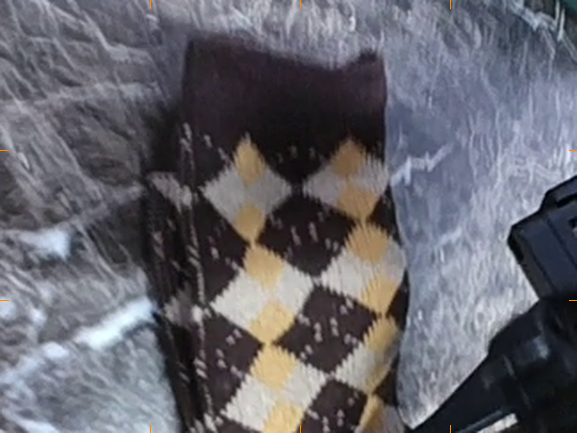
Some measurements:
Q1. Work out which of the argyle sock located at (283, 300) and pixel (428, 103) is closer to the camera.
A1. the argyle sock located at (283, 300)

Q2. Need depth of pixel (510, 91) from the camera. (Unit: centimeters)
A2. around 30.0 cm

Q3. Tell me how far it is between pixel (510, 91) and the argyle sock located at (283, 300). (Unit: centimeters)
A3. around 19.8 cm

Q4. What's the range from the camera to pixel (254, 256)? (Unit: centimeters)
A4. around 16.5 cm

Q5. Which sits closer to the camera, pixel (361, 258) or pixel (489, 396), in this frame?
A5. pixel (489, 396)

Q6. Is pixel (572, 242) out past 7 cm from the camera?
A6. yes

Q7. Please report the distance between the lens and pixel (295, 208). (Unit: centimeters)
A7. around 17.7 cm

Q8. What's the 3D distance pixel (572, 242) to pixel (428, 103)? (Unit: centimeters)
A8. around 11.0 cm

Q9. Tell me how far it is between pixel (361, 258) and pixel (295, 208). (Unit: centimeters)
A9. around 2.8 cm

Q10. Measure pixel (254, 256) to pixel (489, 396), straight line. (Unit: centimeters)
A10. around 7.4 cm

